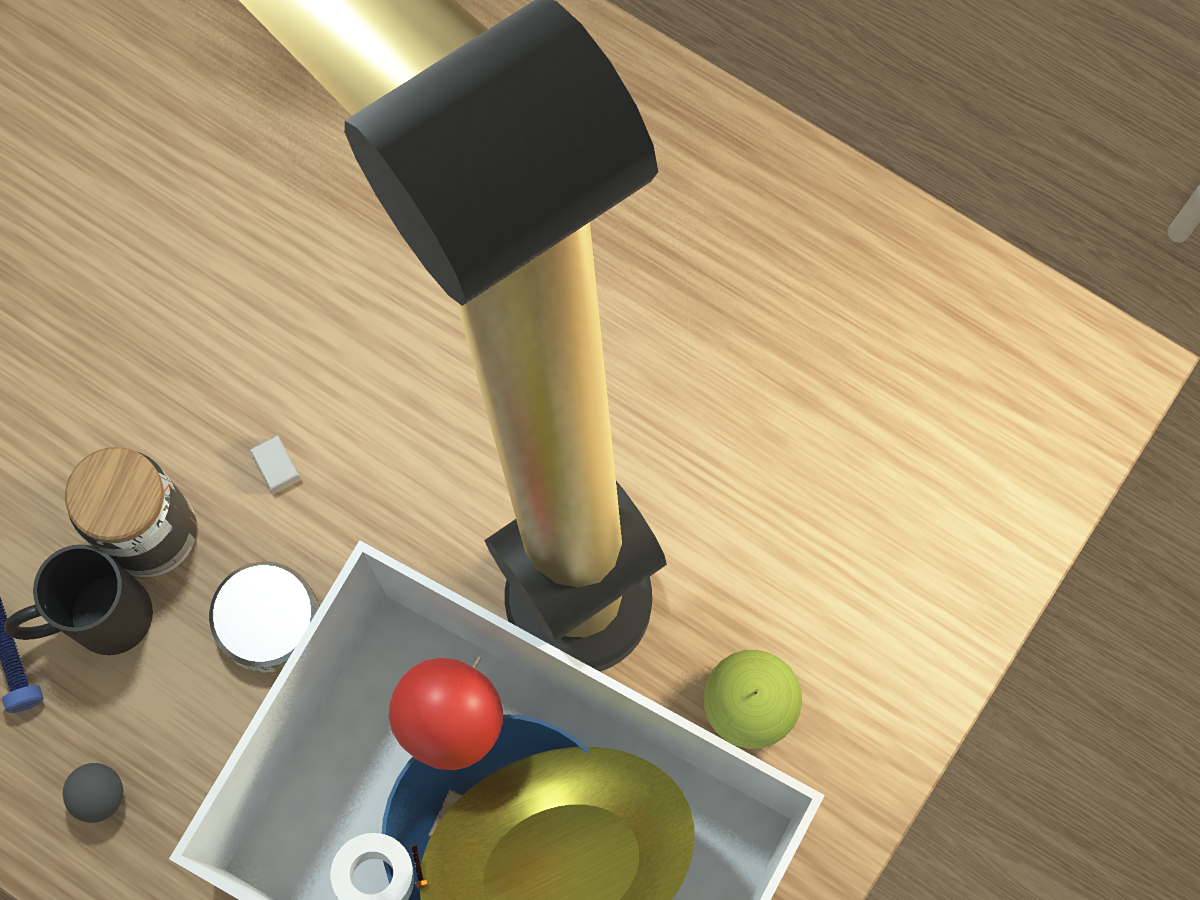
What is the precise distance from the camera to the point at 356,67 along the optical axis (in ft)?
2.796

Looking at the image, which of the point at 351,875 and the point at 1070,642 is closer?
the point at 351,875

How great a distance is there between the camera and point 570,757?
1512 mm

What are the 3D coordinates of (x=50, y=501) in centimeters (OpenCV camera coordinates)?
(-45.0, 4.2, 164.0)

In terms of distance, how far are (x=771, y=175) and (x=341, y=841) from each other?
0.661 m

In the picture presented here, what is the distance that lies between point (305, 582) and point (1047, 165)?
139.5 cm

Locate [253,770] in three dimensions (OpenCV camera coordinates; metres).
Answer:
(-0.255, 0.236, 1.477)

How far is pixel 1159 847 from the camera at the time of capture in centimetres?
238.3

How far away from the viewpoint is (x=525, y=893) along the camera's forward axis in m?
1.436

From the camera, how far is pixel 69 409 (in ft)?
5.450

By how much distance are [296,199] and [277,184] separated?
0.071 ft

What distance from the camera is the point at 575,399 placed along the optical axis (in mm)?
1041

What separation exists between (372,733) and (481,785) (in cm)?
12.3

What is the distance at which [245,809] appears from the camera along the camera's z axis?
151.8 cm

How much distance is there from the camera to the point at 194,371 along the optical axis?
1.670 meters

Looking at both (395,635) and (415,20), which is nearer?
(415,20)

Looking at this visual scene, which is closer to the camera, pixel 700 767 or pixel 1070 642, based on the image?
pixel 700 767
